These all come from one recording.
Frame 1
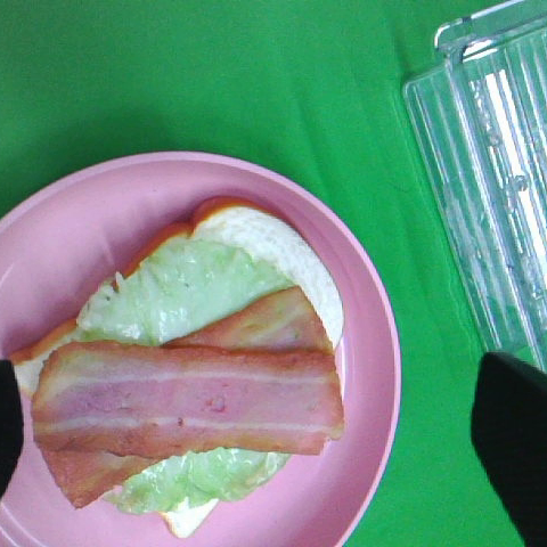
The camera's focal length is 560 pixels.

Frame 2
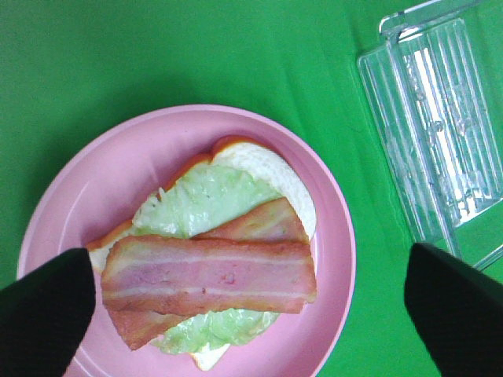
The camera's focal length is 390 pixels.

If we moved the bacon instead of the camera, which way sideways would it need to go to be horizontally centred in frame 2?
Right

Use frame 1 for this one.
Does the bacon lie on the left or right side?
Left

